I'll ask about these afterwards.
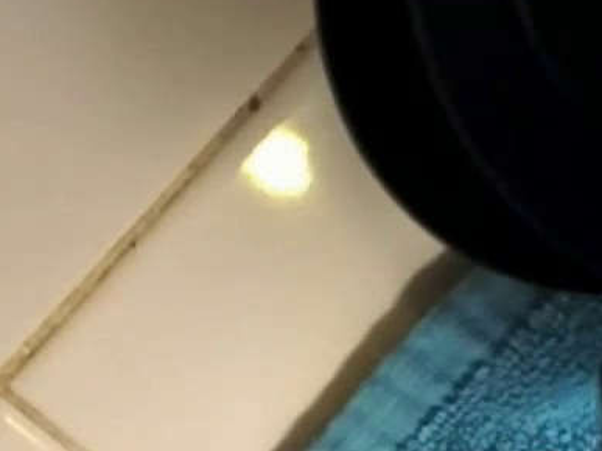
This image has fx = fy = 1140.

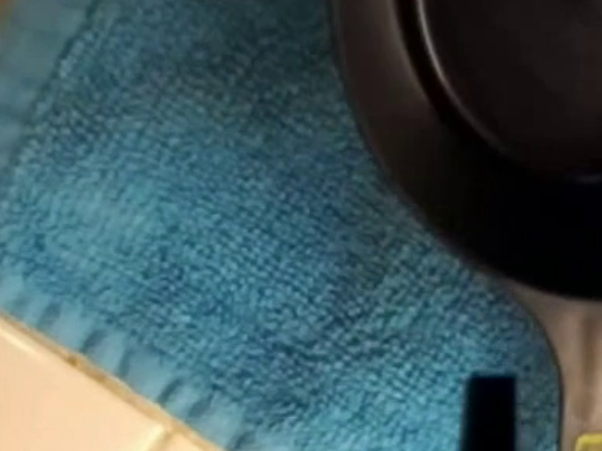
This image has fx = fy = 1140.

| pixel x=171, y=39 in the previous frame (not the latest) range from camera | 20 cm |
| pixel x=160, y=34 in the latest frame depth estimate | 21 cm |
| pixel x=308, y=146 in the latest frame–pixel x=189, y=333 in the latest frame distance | 4 cm |
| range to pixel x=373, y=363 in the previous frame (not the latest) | 21 cm |
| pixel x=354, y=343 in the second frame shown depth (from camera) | 21 cm |
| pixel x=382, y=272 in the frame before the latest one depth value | 20 cm |
